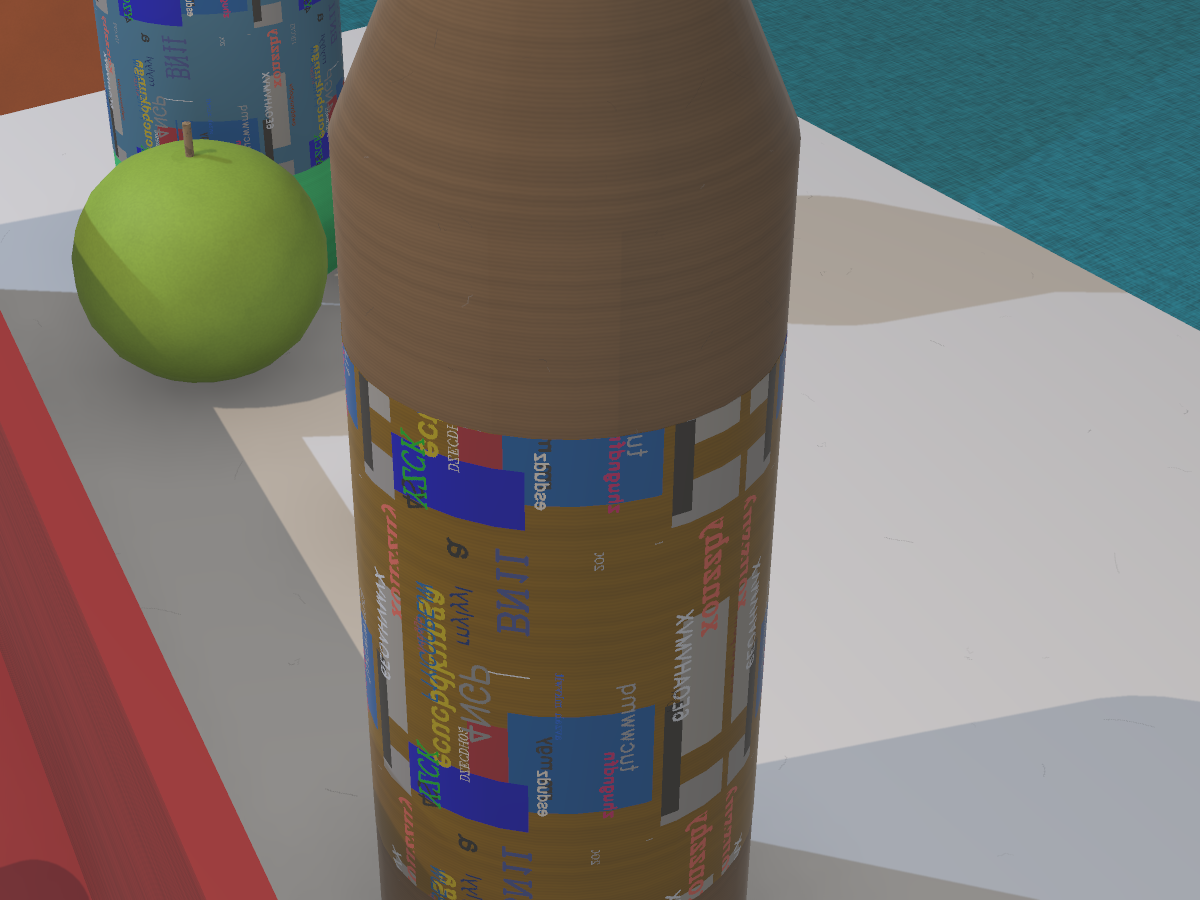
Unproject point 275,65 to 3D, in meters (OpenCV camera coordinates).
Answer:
(-0.099, -0.117, 0.617)

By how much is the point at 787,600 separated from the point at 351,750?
4.81 inches

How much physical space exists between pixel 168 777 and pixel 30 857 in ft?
0.543

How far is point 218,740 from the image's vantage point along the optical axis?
478 mm

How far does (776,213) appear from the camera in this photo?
0.315 m

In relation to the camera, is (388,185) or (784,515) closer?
(388,185)

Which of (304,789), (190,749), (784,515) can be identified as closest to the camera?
(190,749)

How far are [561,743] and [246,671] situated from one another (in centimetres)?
17.0

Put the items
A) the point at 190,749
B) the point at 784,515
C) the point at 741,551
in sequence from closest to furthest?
the point at 190,749 → the point at 741,551 → the point at 784,515

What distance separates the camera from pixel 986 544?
54.7 cm

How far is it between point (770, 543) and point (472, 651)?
59 mm

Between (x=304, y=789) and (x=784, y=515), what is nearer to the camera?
(x=304, y=789)

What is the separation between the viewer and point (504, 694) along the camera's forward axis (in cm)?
34.5

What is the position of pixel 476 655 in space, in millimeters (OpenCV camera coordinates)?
(-21, 35, 342)

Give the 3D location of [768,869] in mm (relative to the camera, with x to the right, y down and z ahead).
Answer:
(37, 92, 445)

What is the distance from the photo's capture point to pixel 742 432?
0.330 meters

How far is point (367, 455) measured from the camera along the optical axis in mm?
338

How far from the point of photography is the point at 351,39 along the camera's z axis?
83.6 centimetres

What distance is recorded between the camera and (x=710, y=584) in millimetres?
342

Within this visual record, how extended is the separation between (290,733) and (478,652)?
6.00 inches

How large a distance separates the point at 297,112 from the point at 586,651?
33.6 centimetres

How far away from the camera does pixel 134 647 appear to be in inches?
12.53

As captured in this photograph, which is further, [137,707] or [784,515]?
[784,515]
